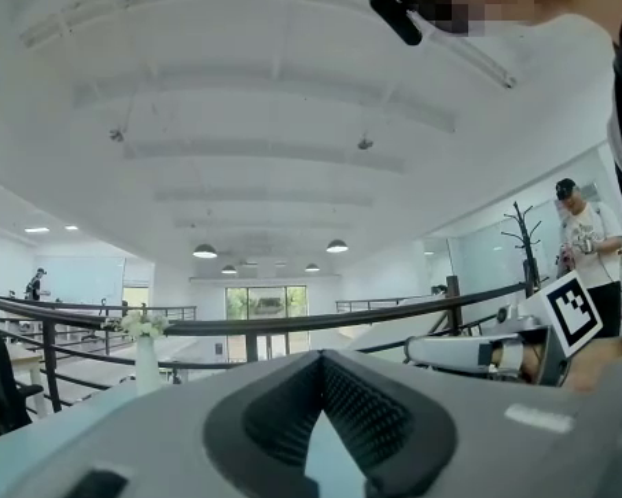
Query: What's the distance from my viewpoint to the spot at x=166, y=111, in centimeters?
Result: 245.1 cm or so.
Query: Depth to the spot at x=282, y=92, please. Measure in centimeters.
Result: Roughly 227.2 cm from the viewpoint.
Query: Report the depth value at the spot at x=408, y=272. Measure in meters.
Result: About 4.534 m from the camera.
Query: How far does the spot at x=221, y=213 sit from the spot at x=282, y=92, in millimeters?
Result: Somewhere around 3979 mm.
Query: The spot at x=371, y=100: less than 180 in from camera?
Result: yes
